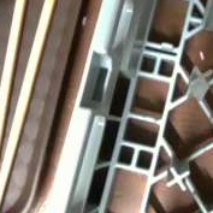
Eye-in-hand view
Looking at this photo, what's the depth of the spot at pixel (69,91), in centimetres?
In camera coordinates, the spot at pixel (69,91) has a depth of 30 cm.
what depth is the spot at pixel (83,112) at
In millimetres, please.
The spot at pixel (83,112) appears at a camera distance of 199 mm.
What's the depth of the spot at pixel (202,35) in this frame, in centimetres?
The range from the camera to the spot at pixel (202,35) is 28 cm.
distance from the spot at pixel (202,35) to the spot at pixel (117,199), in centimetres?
distance from the spot at pixel (202,35) to the spot at pixel (117,199) is roughly 14 cm
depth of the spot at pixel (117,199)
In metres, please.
Looking through the camera, the spot at pixel (117,199) is about 0.29 m away.
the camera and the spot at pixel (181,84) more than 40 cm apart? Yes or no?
No
